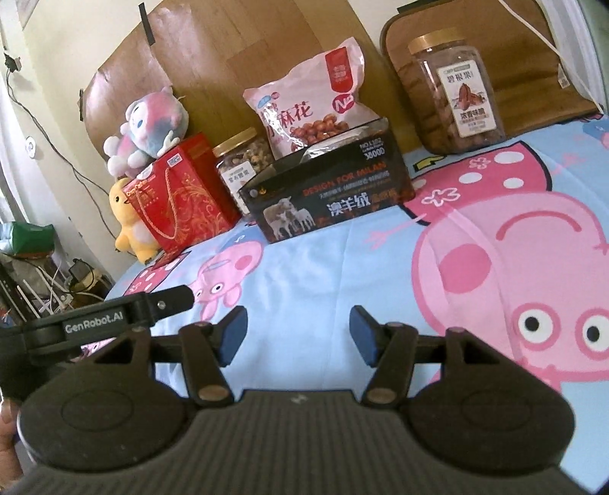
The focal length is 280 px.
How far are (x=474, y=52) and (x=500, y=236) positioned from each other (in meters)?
0.26

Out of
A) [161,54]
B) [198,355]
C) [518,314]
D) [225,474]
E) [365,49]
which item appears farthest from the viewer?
[161,54]

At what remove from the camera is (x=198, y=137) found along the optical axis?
0.51 m

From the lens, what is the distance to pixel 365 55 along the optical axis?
41.0 centimetres

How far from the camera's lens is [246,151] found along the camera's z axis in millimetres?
460

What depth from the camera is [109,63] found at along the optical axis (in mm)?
496

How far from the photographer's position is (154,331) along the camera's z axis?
1.071 feet

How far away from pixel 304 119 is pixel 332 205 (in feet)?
0.63

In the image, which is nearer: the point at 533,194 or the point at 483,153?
the point at 533,194

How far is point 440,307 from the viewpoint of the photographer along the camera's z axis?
16.5 cm

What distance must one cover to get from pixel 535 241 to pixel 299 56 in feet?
1.57

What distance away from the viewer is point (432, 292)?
178mm

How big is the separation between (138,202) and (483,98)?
25.78 inches

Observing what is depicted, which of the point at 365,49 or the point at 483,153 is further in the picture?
the point at 365,49

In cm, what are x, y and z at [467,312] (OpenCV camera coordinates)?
(10.6, 4.2, 14.9)

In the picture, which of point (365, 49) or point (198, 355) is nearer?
point (198, 355)

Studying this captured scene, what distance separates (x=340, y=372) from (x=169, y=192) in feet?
1.55

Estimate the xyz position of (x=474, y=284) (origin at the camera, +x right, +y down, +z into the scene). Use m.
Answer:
(0.118, 0.027, 0.162)

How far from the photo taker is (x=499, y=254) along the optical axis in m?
0.17

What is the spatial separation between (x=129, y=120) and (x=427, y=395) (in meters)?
0.66

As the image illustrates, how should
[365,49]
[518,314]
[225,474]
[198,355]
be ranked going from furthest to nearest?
[365,49]
[518,314]
[198,355]
[225,474]

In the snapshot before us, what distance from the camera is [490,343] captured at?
0.12 metres

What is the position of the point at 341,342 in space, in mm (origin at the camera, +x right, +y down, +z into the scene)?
(31, 67, 185)
